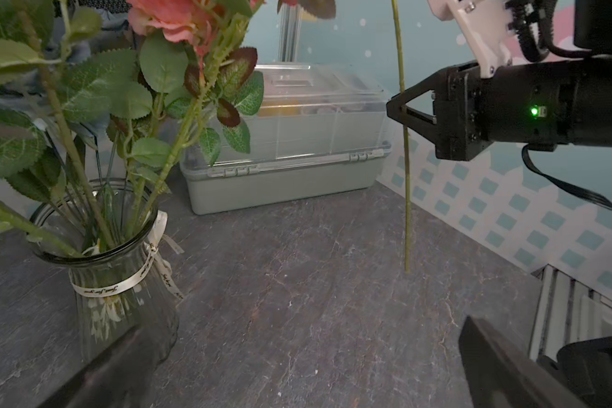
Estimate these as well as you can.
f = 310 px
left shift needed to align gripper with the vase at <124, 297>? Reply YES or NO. YES.
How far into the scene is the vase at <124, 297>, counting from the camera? 29cm.
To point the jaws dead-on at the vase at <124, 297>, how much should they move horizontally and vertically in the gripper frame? Left 17cm and down 15cm.
